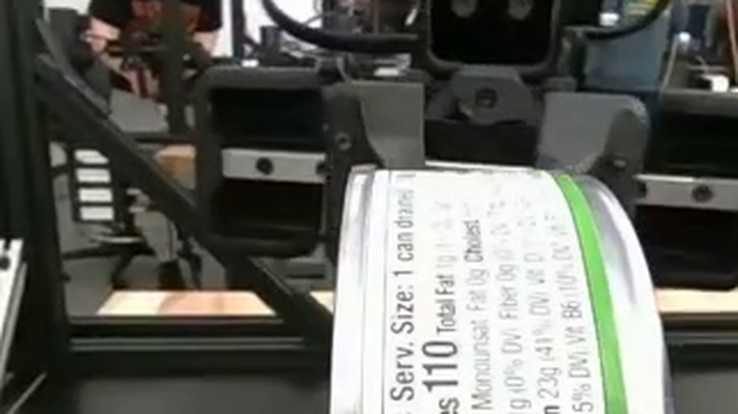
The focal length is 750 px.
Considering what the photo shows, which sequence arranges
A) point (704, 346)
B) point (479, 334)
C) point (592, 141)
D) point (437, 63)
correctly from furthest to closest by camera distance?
point (704, 346) → point (437, 63) → point (592, 141) → point (479, 334)

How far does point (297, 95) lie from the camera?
0.236 m

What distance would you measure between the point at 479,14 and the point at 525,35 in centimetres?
1.6

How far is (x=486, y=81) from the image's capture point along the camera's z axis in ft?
0.773

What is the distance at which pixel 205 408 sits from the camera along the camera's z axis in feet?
1.725

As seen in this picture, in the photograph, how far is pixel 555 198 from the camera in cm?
9.2

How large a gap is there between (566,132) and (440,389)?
5.87 inches

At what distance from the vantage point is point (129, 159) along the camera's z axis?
563mm

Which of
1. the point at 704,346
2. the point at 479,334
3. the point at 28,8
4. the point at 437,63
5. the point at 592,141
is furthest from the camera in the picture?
the point at 704,346

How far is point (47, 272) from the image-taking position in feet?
1.879

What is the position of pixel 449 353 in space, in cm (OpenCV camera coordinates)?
(0.8, 1.5, 7.4)

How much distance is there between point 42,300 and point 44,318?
0.047ft

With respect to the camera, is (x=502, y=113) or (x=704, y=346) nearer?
(x=502, y=113)

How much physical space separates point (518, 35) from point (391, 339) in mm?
182

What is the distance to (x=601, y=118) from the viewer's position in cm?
20.7

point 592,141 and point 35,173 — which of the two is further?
point 35,173

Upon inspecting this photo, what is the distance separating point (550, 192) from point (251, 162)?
161 millimetres

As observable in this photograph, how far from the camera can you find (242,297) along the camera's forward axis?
2.361ft

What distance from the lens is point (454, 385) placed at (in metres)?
0.071

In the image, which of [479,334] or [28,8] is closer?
[479,334]

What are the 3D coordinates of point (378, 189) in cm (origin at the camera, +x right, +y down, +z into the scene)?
(0.1, -0.2, 9.4)

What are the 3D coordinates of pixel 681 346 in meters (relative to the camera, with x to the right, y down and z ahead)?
(0.260, 0.115, 0.597)

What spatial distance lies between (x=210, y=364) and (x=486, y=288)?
0.537 meters
